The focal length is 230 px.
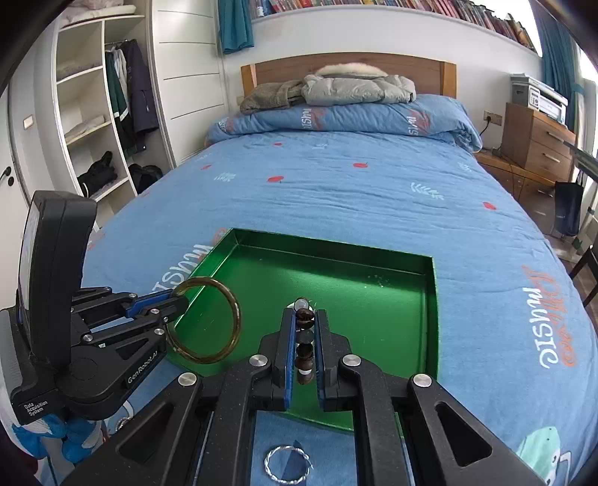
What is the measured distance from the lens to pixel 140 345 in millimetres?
106

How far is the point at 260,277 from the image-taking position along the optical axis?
12.25 inches

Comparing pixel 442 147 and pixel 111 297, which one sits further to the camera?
pixel 442 147

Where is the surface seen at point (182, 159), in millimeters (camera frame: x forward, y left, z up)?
(1315, 836, 655)

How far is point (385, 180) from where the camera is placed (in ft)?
1.787

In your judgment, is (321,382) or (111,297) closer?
(321,382)

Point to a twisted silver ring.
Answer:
[288,464]

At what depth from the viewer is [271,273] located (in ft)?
1.037

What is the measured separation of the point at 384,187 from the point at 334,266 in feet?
1.004

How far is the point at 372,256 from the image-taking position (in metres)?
0.297

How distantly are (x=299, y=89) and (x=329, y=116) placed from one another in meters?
0.254

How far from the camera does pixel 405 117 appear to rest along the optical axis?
920 millimetres

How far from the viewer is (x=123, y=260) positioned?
0.386 m

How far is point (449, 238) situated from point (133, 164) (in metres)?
1.686

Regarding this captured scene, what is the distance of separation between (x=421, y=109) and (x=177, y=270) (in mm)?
1247

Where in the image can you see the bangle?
(236, 327)

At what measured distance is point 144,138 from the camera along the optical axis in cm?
115.1

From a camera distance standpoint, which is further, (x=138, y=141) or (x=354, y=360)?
(x=138, y=141)

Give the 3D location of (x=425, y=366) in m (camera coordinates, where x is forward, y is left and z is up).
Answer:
(0.190, -0.121, -0.112)
